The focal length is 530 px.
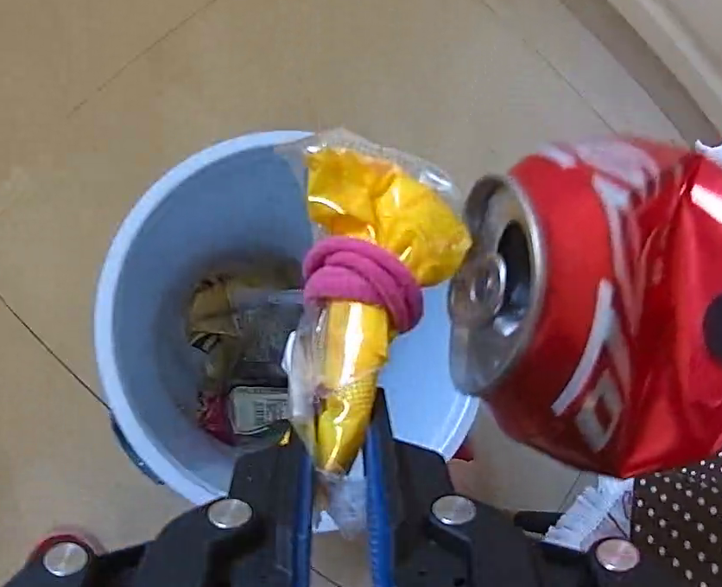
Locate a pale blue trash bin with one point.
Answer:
(157,251)

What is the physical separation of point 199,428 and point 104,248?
20.9 cm

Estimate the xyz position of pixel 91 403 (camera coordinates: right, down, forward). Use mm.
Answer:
(-264, 111, 471)

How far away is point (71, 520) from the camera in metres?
0.442

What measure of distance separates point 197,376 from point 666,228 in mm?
415

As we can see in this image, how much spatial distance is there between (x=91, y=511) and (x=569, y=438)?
48.9 cm

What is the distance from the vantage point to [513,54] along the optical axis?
2.395 ft

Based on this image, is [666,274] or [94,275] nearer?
[666,274]

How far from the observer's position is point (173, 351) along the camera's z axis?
1.434 ft

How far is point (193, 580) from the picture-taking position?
6.2cm

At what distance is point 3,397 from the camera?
439mm

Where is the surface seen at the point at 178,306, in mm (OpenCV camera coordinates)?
(-155, 12, 435)

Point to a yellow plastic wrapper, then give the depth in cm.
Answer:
[415,232], 11.9 cm

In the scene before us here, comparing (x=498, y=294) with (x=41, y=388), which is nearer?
(x=498, y=294)

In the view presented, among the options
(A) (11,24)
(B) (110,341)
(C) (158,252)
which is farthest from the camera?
(A) (11,24)

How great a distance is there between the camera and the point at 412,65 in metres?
0.662

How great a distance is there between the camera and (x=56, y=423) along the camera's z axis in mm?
455

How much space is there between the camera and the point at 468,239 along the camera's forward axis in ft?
0.421

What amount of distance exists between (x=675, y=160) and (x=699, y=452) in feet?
0.263
